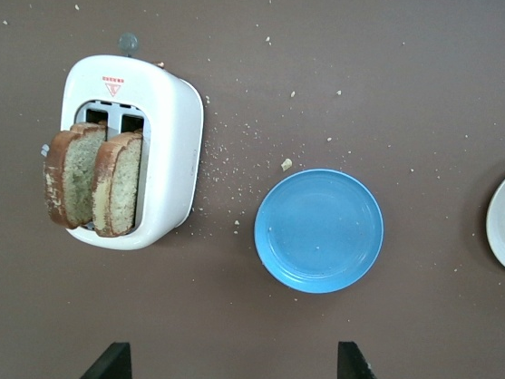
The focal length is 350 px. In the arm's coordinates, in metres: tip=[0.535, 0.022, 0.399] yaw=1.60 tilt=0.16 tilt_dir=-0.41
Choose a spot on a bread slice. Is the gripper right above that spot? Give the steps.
Bread slice: pixel (116, 170)
Where the gripper would land: (268, 199)
Error right in the image ≈ -0.137 m
Error up in the image ≈ 0.067 m
Image right, in the arm's axes = (cos(yaw), sin(yaw)) = (cos(1.60), sin(1.60)) = (-0.029, 1.000)
Image up, in the arm's axes = (-sin(yaw), cos(yaw)) = (-1.000, -0.029)
Move = error right × image right + error up × image up = -0.137 × (-0.029, 1.000) + 0.067 × (-1.000, -0.029) = (-0.063, -0.139) m
New position = tip + move = (0.535, 0.022) + (-0.063, -0.139) = (0.472, -0.117) m
Distance to move = √((-0.063)² + (-0.139)²) = 0.153 m
Lined up (within 0.02 m)? 0.153 ≥ 0.02, so no
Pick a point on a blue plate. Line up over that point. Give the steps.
Blue plate: pixel (320, 222)
Where the gripper would land: (268, 199)
Error right in the image ≈ 0.082 m
Error up in the image ≈ -0.040 m
Image right, in the arm's axes = (cos(yaw), sin(yaw)) = (cos(1.60), sin(1.60)) = (-0.029, 1.000)
Image up, in the arm's axes = (-sin(yaw), cos(yaw)) = (-1.000, -0.029)
Move = error right × image right + error up × image up = 0.082 × (-0.029, 1.000) + (-0.040) × (-1.000, -0.029) = (0.038, 0.083) m
New position = tip + move = (0.535, 0.022) + (0.038, 0.083) = (0.573, 0.105) m
Distance to move = √(0.038² + 0.083²) = 0.091 m
Lined up before moving (within 0.02 m)? 0.091 ≥ 0.02, so no
